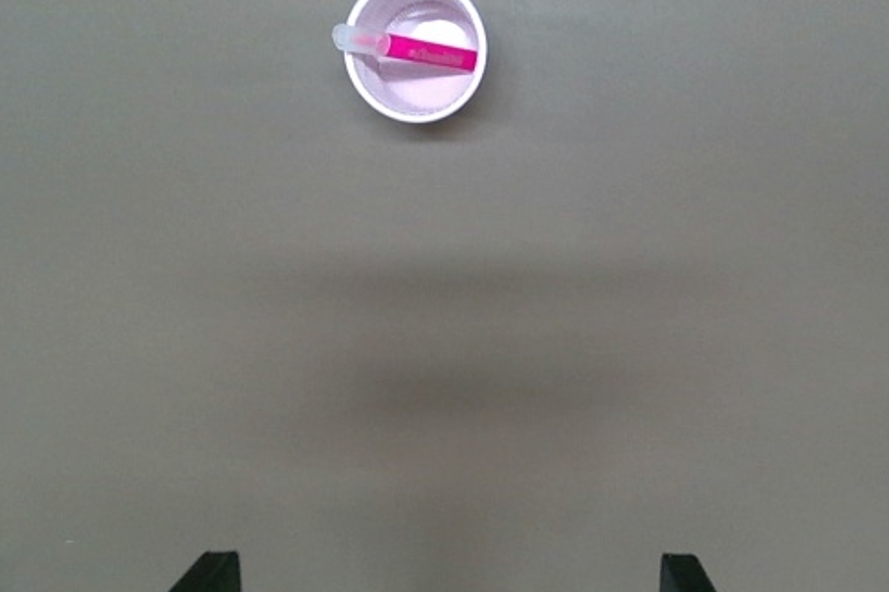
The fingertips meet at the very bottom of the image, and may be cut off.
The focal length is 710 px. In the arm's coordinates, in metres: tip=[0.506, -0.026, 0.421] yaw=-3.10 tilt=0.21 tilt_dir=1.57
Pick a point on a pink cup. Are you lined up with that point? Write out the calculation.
Pink cup: at (409, 4)
Where the gripper would land: (489, 222)
Offset right in the image: about -0.051 m
Offset up in the image: about 0.162 m
Image right, in the arm's axes = (cos(yaw), sin(yaw)) = (cos(-3.10), sin(-3.10)) = (-0.999, -0.042)
Image up, in the arm's axes = (-sin(yaw), cos(yaw)) = (0.042, -0.999)
Move = offset right * image right + offset up * image up = -0.051 * (-0.999, -0.042) + 0.162 * (0.042, -0.999) = (0.058, -0.160) m
Goal = tip + move = (0.506, -0.026) + (0.058, -0.160) = (0.564, -0.186) m
Distance to move = sqrt(0.058^2 + (-0.160)^2) = 0.170 m
Lined up (within 0.02 m)? 0.170 >= 0.02, so no
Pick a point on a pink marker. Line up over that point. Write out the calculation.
Pink marker: at (356, 41)
Where the gripper would land: (489, 222)
Offset right in the image: about -0.076 m
Offset up in the image: about 0.134 m
Image right, in the arm's axes = (cos(yaw), sin(yaw)) = (cos(-3.10), sin(-3.10)) = (-0.999, -0.042)
Image up, in the arm's axes = (-sin(yaw), cos(yaw)) = (0.042, -0.999)
Move = offset right * image right + offset up * image up = -0.076 * (-0.999, -0.042) + 0.134 * (0.042, -0.999) = (0.082, -0.131) m
Goal = tip + move = (0.506, -0.026) + (0.082, -0.131) = (0.588, -0.157) m
Distance to move = sqrt(0.082^2 + (-0.131)^2) = 0.155 m
Lined up to begin with (within 0.02 m)? 0.155 >= 0.02, so no
